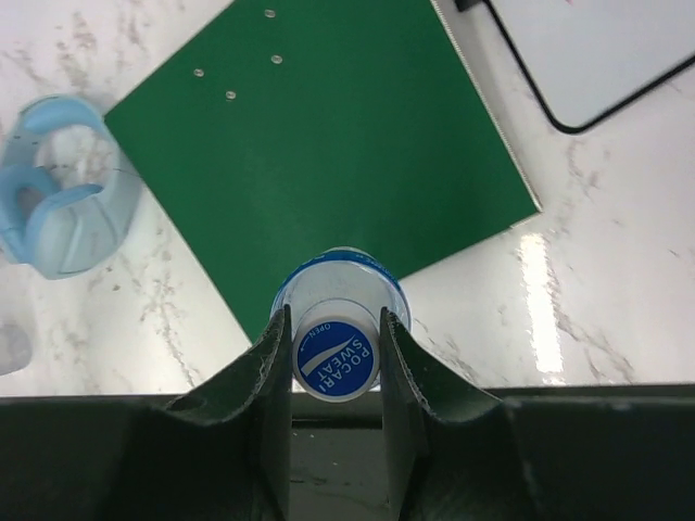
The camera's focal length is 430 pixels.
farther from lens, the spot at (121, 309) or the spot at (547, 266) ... spot at (121, 309)
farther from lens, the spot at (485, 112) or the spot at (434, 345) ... spot at (434, 345)
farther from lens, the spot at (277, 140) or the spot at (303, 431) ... spot at (303, 431)
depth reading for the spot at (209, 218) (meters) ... 0.424
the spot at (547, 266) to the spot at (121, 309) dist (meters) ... 0.493
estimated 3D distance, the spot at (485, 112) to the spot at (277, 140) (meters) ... 0.180
